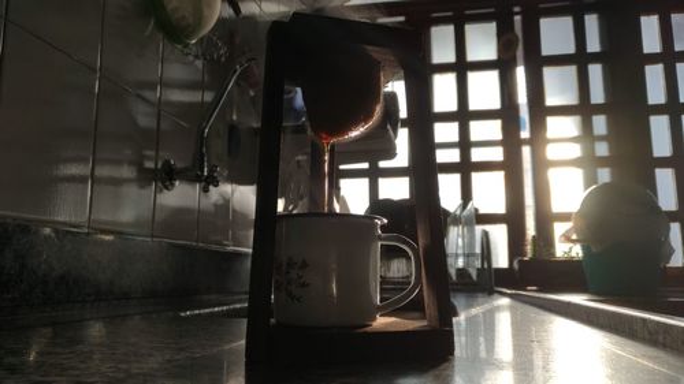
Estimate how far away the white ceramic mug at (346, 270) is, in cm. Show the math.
Edge pixels: (273, 270), (420, 270)
Actual span ≈ 11.2 cm
Span in pixels = 420 - 273 = 147 px
Focal length ≈ 530 px
Depth = focal length · actual span / span in pixels = 530 · 11.2 / 147 = 40.4 cm
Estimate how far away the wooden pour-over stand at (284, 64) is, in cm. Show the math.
Edge pixels: (350, 19), (348, 362)
Actual span ≈ 25.9 cm
Span in pixels = √((350 - 348)² + (362 - 19)²) = 343 px
Depth = focal length · actual span / span in pixels = 530 · 25.9 / 343 = 40.0 cm
